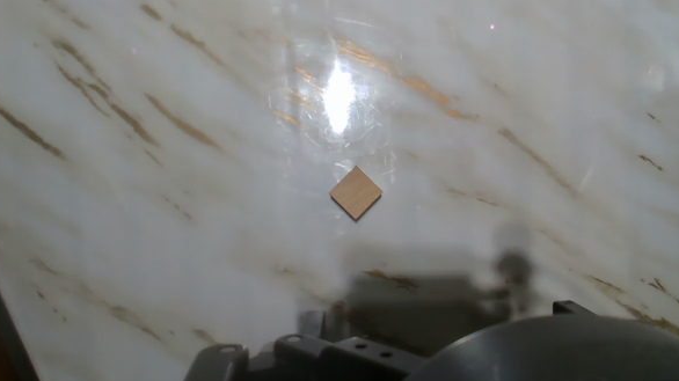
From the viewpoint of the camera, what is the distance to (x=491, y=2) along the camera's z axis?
0.425 meters

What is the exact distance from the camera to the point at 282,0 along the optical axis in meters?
0.426

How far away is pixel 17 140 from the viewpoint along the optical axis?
432mm

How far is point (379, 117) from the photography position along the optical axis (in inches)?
16.85

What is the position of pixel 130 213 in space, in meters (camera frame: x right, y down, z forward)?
(-0.171, 0.019, 0.432)

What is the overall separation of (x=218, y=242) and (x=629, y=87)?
1.175ft

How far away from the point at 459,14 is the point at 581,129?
136mm

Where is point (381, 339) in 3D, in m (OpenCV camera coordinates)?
(0.035, 0.123, 0.432)

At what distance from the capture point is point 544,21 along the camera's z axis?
42.4cm

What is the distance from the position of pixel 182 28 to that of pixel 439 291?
30.0 cm

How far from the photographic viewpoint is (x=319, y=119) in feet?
1.406

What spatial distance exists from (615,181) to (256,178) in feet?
0.962

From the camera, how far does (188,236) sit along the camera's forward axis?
0.432 meters

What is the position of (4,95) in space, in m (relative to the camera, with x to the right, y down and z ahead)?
(-0.273, -0.077, 0.431)

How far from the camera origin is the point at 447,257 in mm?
430

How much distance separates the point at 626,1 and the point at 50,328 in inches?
21.25

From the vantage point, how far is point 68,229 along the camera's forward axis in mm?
433

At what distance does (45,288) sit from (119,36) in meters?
0.215
